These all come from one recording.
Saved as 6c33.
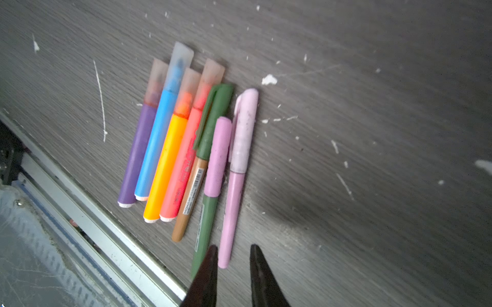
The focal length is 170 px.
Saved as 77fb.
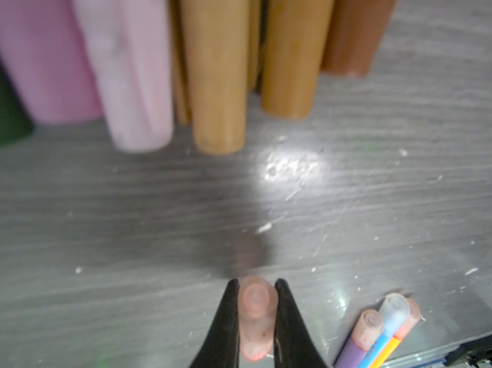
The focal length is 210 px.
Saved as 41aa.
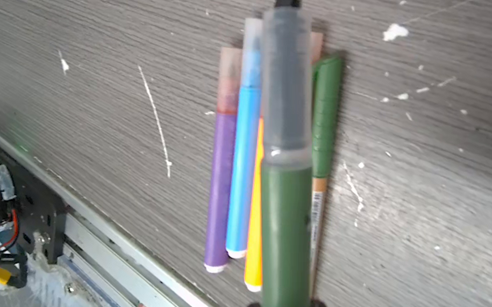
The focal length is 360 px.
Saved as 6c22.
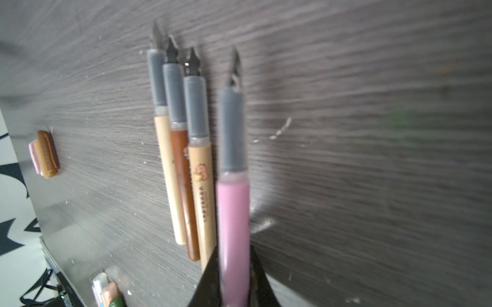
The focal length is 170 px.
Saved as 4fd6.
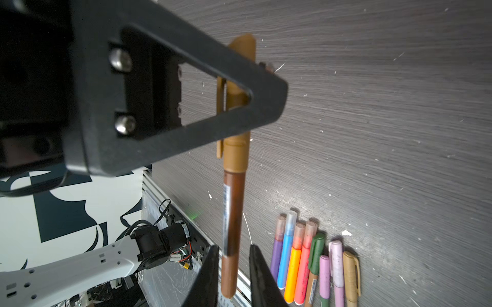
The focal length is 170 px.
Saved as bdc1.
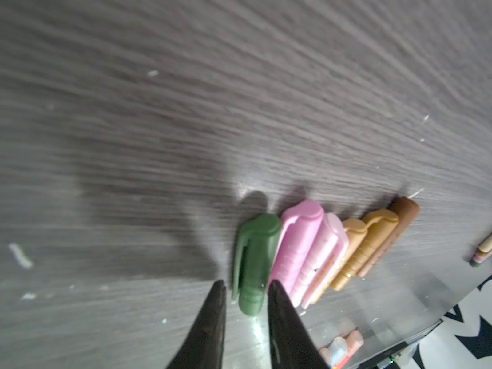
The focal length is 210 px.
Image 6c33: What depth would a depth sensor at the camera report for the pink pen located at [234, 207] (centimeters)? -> 13.4 cm
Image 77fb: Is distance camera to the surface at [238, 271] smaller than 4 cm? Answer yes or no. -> no
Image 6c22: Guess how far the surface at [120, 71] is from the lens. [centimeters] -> 12.6 cm
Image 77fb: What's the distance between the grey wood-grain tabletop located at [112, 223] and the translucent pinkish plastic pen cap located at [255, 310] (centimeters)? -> 5.7 cm
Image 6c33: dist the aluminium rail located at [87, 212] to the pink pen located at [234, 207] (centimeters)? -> 19.0 cm
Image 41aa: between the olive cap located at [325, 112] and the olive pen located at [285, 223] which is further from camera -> the olive cap
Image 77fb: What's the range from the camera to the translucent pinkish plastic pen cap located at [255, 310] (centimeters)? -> 7.5 cm
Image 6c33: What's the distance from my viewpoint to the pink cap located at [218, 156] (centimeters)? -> 12.7 cm
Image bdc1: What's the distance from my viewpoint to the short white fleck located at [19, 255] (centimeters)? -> 5.9 cm
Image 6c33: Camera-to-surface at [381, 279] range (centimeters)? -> 11.7 cm
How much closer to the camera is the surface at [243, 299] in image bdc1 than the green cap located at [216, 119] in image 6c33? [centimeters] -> 2.6 cm
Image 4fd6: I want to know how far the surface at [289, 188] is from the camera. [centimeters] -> 28.3 cm
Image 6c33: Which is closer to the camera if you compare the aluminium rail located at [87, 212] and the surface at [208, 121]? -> the surface at [208, 121]
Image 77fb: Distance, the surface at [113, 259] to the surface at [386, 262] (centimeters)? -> 14.2 cm
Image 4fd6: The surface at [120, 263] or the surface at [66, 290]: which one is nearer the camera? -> the surface at [66, 290]
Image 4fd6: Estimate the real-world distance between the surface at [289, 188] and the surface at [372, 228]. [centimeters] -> 11.3 cm
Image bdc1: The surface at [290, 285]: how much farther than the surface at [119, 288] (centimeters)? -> 2.7 cm
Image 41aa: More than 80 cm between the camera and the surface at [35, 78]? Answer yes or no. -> no
